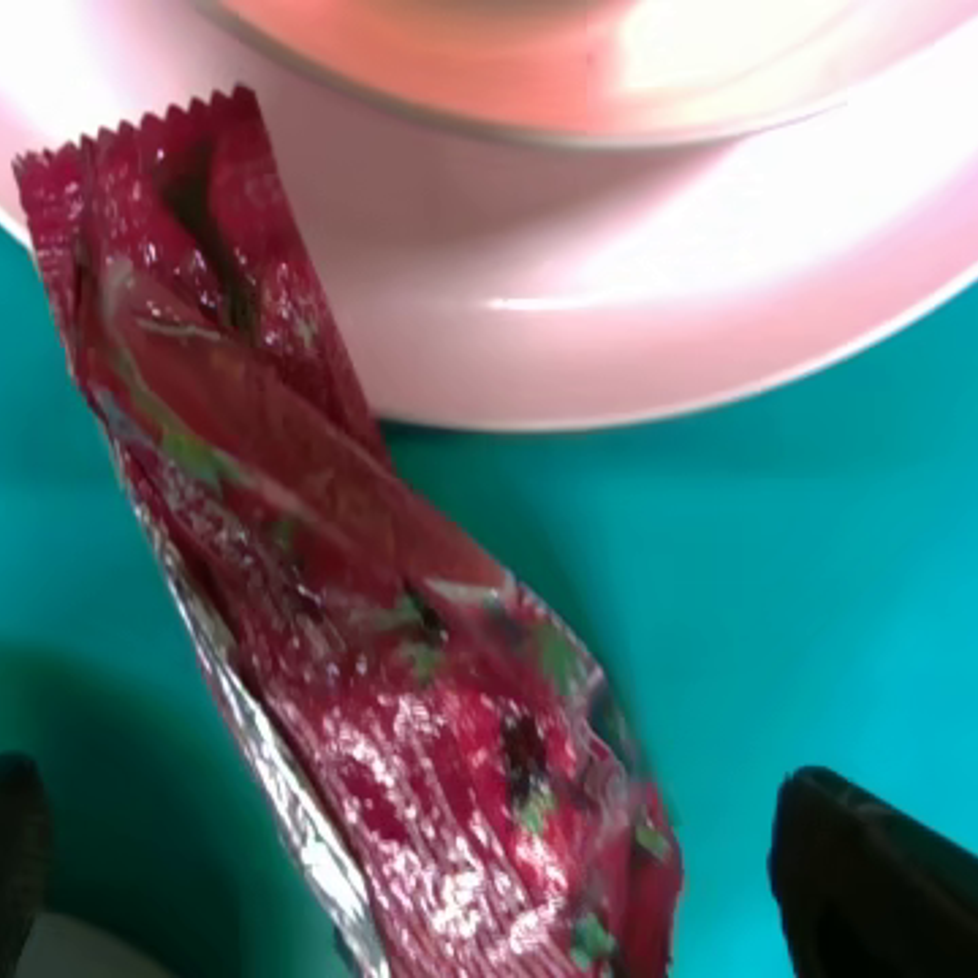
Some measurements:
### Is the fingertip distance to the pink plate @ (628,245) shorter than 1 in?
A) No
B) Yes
A

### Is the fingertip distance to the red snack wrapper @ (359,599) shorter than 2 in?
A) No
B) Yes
B

